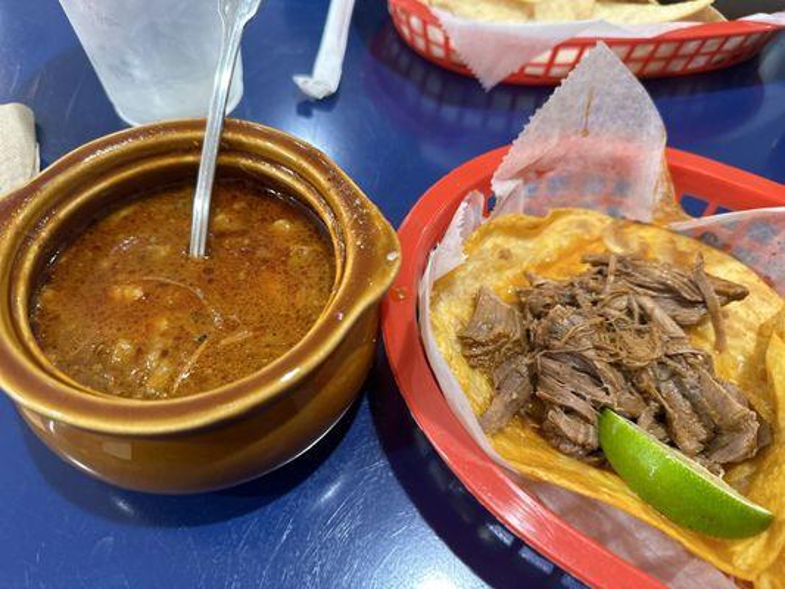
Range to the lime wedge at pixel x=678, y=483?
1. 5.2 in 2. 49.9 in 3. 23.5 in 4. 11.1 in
4.
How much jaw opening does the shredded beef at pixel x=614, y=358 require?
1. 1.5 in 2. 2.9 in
2.
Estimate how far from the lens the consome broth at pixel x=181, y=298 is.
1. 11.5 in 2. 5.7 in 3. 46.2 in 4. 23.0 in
1.
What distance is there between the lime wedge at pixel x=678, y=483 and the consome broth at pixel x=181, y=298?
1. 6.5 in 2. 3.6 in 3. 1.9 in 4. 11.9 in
1.
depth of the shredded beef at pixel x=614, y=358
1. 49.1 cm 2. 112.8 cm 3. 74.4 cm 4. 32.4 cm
4.
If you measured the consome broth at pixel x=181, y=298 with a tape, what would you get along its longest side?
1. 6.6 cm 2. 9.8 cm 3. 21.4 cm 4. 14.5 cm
2.
